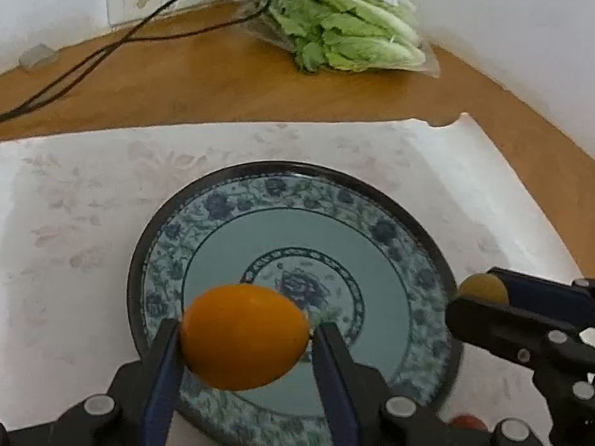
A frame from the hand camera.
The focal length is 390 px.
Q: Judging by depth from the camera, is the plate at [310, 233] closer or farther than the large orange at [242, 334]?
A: farther
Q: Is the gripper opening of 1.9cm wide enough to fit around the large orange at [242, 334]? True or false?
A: False
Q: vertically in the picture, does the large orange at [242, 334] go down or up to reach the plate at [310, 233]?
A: up
